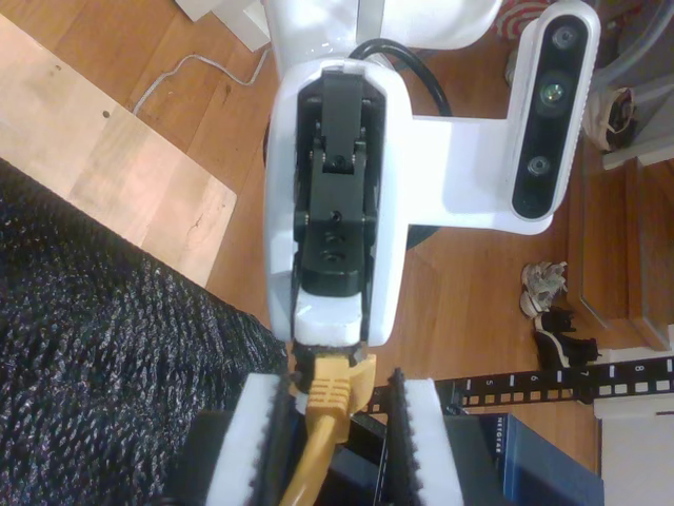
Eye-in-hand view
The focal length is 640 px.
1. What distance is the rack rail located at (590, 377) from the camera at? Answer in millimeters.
541 millimetres
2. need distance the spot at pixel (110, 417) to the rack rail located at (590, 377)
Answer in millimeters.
395 millimetres
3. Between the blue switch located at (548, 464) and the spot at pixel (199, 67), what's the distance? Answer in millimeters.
1634 millimetres
